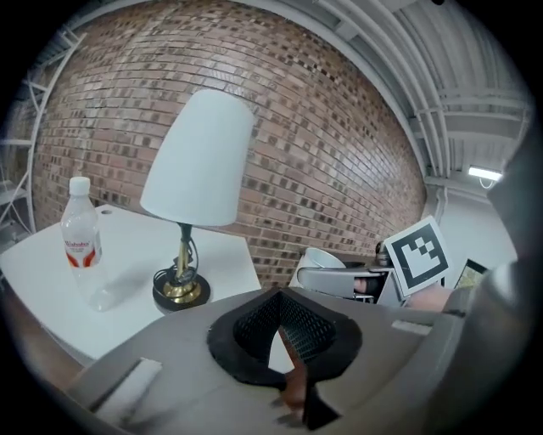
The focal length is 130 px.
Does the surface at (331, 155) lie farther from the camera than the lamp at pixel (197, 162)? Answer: Yes
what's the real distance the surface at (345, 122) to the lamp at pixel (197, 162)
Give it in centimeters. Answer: Somewhere around 99.8 centimeters.
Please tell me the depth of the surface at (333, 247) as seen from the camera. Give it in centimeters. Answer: It's 96.1 centimeters away.
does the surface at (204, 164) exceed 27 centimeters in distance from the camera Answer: No
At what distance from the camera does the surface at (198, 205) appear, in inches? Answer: It's about 5.3 inches away.
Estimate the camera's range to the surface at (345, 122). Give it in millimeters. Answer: The depth is 684 millimeters.
